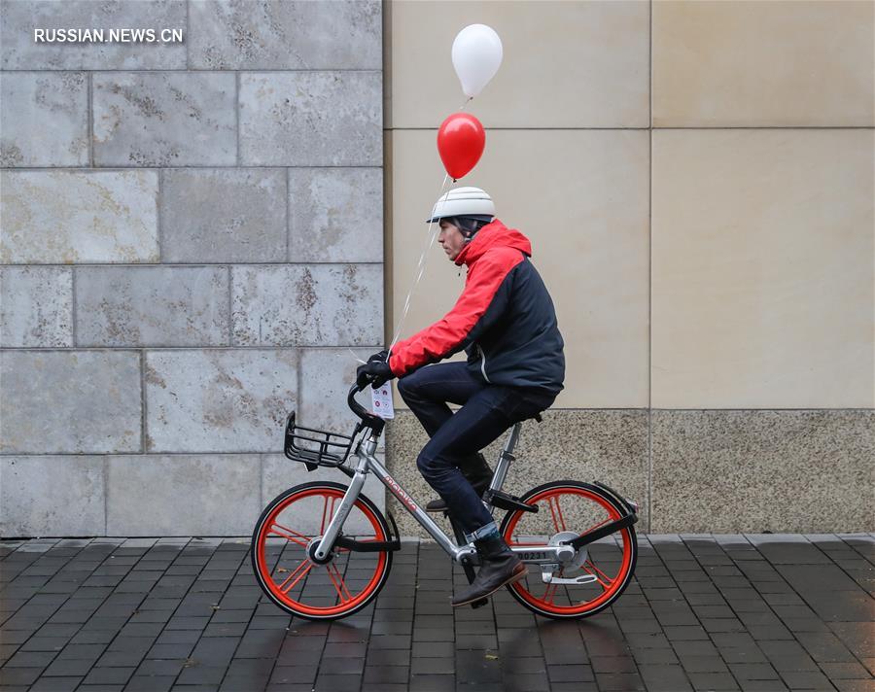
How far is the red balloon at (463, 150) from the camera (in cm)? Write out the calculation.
Opposite edges: (459, 112), (459, 179)
Actual span ~ 37.0 cm
Span in pixels = 179 - 112 = 67 px
Focal length ~ 1130 px
Depth = focal length * actual span / span in pixels = 1130 * 37.0 / 67 = 624.0 cm
